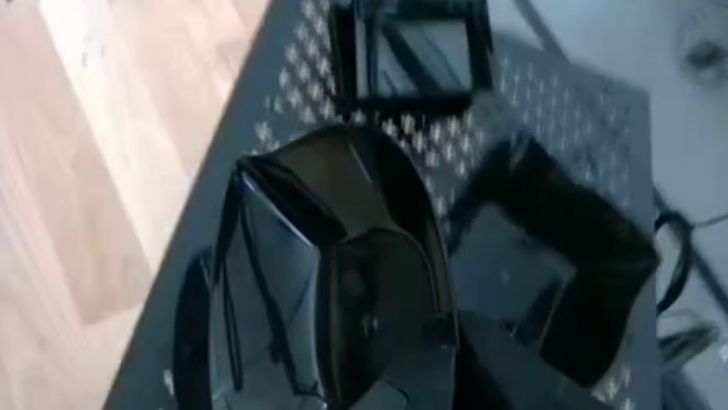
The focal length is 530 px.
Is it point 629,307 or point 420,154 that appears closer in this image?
point 629,307

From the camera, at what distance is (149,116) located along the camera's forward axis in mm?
408

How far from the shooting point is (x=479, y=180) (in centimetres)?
25.1

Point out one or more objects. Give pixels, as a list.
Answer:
- leaf-like plate [314,298]

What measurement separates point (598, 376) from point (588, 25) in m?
2.039

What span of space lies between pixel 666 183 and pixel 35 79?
179.3 cm

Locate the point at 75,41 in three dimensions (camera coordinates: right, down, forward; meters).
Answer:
(-0.216, -0.122, 0.419)

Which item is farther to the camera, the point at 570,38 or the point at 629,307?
the point at 570,38

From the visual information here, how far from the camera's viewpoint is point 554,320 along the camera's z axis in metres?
0.230

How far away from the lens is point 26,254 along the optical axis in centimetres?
34.6

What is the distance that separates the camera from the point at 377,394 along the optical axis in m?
0.068

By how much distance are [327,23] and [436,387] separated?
243mm

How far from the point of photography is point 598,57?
6.208 feet

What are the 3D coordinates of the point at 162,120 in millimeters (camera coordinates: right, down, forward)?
(-149, -62, 409)

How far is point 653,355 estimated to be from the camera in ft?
0.798

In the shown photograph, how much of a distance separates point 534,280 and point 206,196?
0.149 m

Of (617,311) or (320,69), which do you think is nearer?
(617,311)

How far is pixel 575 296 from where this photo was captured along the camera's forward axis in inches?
9.27
